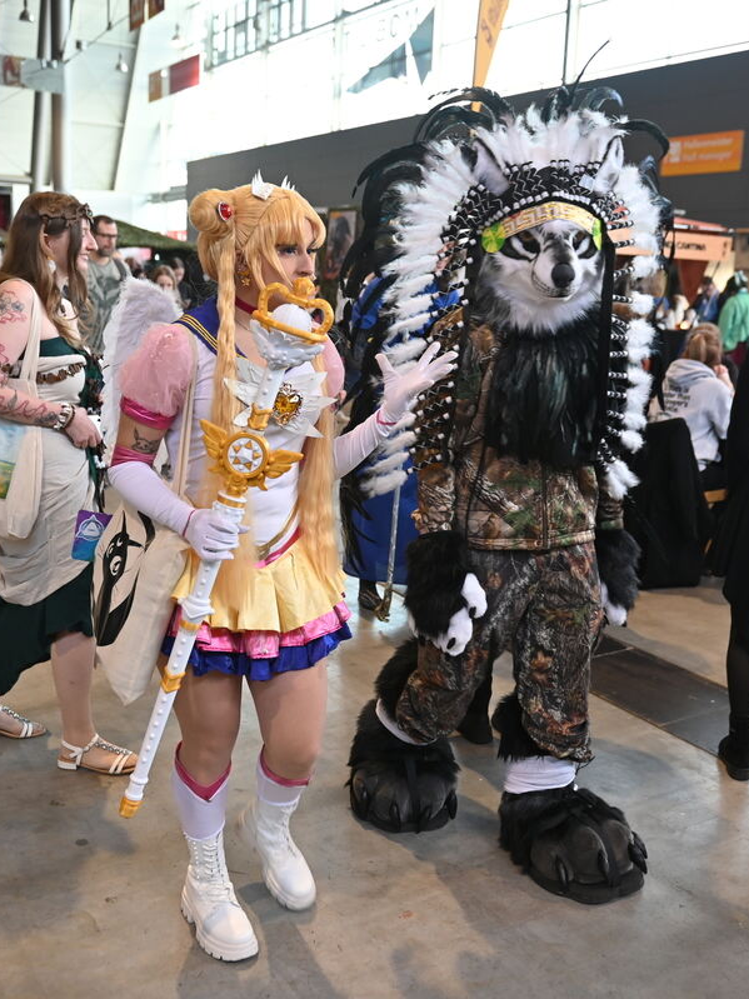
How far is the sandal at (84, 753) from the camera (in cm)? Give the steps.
Opposite edges: (59, 749), (136, 760)
Real size ≈ 24.2 cm
Size in pixels = sqrt((136 - 59)^2 + (760 - 749)^2) = 78 px
Focal length ≈ 1000 px
Distance from the camera = focal length * real size / size in pixels = 1000 * 24.2 / 78 = 310.3 cm
